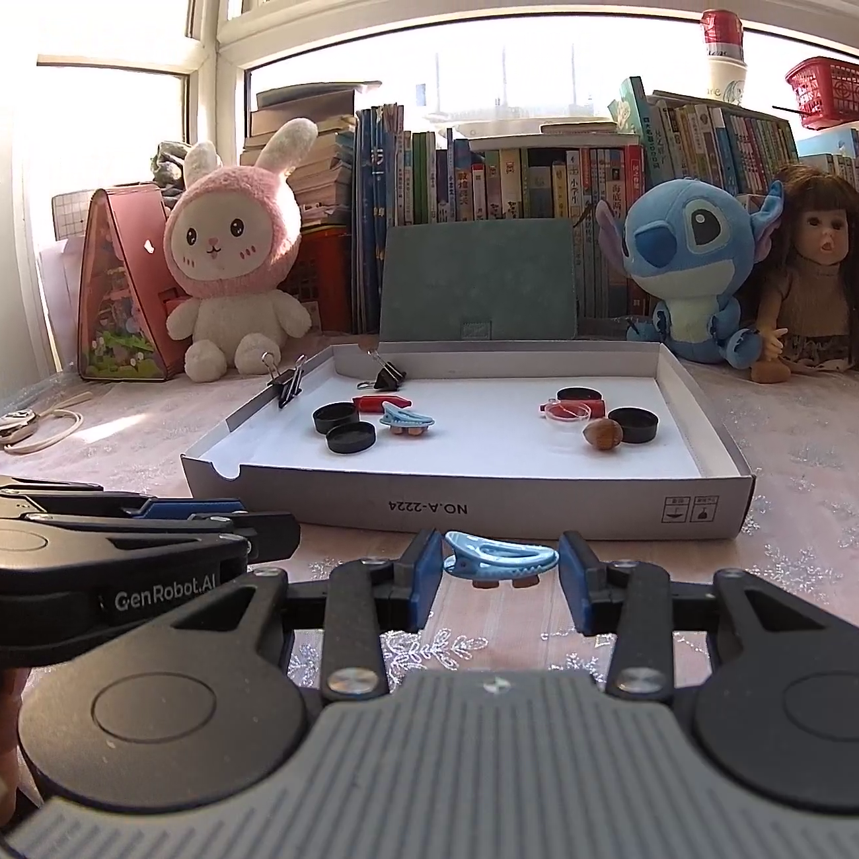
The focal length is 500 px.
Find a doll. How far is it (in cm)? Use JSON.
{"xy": [815, 285], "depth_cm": 42.5}
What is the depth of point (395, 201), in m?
0.544
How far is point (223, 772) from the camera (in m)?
0.036
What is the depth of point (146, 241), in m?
0.464
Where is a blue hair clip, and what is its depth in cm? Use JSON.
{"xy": [484, 561], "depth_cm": 14.0}
